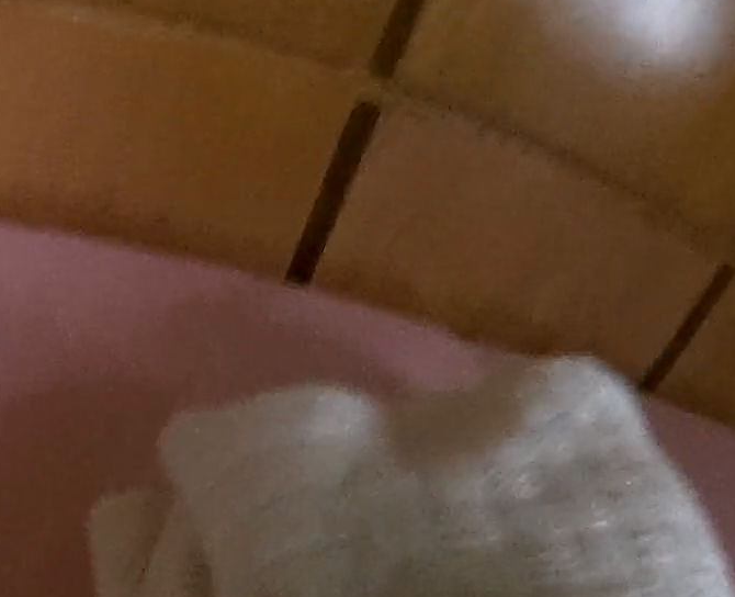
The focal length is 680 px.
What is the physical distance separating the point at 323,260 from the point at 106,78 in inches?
7.55

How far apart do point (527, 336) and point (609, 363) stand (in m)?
0.096

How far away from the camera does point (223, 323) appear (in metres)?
0.404

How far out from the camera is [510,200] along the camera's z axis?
0.474m

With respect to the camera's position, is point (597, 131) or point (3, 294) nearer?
point (3, 294)

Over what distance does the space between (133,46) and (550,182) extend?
0.291 m

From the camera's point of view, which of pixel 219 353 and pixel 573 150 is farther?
pixel 573 150

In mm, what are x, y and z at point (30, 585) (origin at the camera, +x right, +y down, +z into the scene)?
(-118, 98, 199)

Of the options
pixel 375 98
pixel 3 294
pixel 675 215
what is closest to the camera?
pixel 3 294

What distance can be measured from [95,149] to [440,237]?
0.239 metres

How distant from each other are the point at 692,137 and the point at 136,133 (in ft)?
1.299

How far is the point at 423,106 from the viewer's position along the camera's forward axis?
0.426 meters

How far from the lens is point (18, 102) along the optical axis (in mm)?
363

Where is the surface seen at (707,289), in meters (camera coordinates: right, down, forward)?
(0.304, -0.024, 0.551)

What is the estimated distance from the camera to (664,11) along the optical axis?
1.356 ft

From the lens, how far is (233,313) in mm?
419

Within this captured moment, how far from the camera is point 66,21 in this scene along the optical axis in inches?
13.62

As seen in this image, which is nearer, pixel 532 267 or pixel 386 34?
pixel 386 34

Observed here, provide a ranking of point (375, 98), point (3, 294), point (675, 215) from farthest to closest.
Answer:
point (675, 215)
point (375, 98)
point (3, 294)

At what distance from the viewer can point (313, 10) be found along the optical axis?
378 millimetres

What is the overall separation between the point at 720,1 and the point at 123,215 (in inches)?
17.80

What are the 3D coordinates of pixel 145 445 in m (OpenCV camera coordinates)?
(-0.101, 0.065, 0.288)

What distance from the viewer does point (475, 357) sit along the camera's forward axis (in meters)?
0.520
